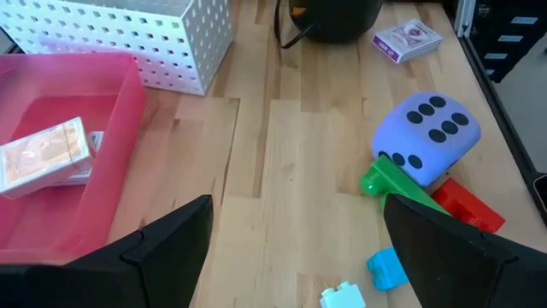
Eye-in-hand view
Not the pixel distance, the real one: how far is the point at [54, 196] from the point at [255, 241]? 9.6 inches
Need to know if the point at [173, 240] is further from the camera than the point at [54, 196]. (Y/N) N
What's the depth of the point at [20, 255] in this frame? 9.1 inches
Tell me the distance from the camera to the point at [442, 291]. 3.0 inches
Could you work out the distance between the point at [442, 291] and the point at [173, 240]? 2.9 inches
Which one is farther, camera-wise: the point at [255, 241] or the point at [391, 98]? The point at [391, 98]
